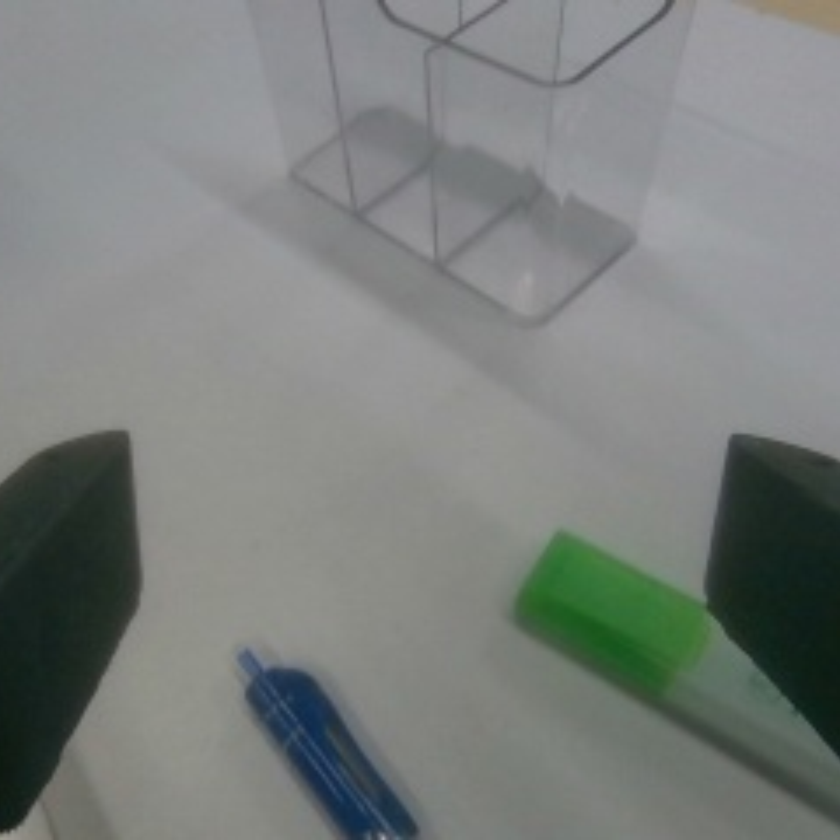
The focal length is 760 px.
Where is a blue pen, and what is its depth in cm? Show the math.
Pixel: (295, 708)
Opposite edges: (295, 766), (344, 731)
Apparent size = sqrt((344 - 295)^2 + (766 - 731)^2) = 60 px
Actual size: about 1.4 cm
Distance = focal length * actual size / apparent size = 760 * 1.4 / 60 = 17.7 cm
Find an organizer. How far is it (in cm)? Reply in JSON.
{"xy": [474, 113], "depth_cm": 20.0}
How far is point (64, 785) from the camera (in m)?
0.185
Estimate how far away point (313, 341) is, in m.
0.255
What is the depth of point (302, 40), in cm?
23.7
